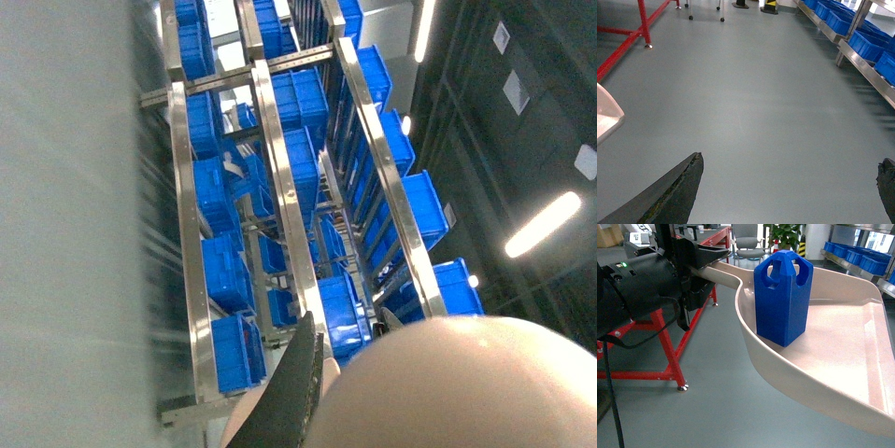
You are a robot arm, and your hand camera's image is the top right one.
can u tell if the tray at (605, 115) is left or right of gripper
left

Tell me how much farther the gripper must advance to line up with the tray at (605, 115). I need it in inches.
about 3.7 in

